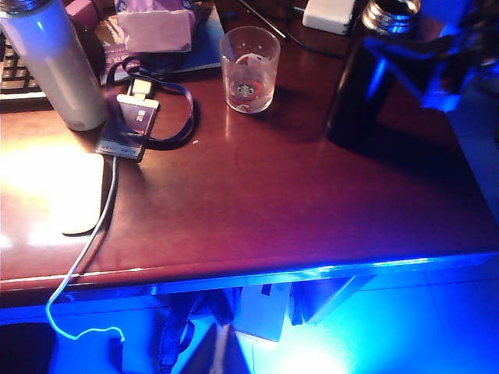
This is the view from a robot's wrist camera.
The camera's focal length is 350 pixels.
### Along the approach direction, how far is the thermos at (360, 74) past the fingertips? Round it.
35cm.

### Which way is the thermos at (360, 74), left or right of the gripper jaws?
Right.

